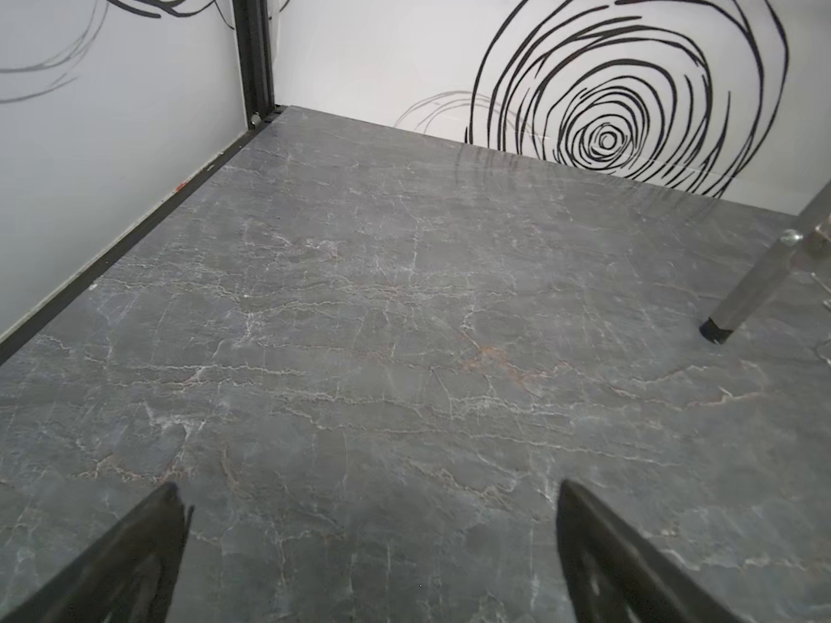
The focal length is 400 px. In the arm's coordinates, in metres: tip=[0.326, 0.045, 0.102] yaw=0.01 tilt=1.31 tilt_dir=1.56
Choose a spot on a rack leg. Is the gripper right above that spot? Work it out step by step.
Rack leg: at (731, 312)
Where the gripper would land: (349, 605)
Error right in the picture ≈ 0.249 m
Error up in the picture ≈ 0.144 m
Picture right, in the arm's axes = (cos(yaw), sin(yaw)) = (cos(0.01), sin(0.01)) = (1.000, 0.010)
Picture up, in the arm's axes = (-sin(yaw), cos(yaw)) = (-0.010, 1.000)
Move = error right × picture right + error up × picture up = 0.249 × (1.000, 0.010) + 0.144 × (-0.010, 1.000) = (0.248, 0.146) m
Goal = tip + move = (0.326, 0.045) + (0.248, 0.146) = (0.574, 0.191) m
Distance to move = √(0.248² + 0.146²) = 0.288 m
Lined up (within 0.02 m)? 0.288 ≥ 0.02, so no
